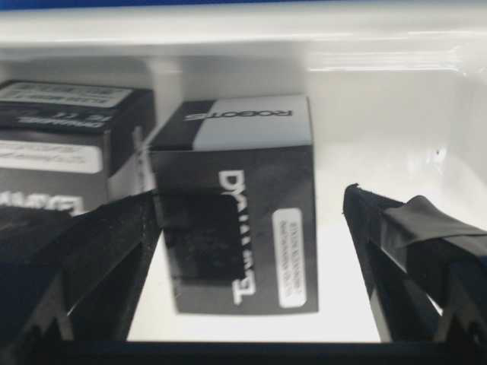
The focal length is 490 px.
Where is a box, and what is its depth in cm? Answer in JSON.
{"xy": [232, 159], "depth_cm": 13.5}
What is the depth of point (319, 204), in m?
0.195
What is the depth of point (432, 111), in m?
0.176
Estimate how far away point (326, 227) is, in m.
0.199
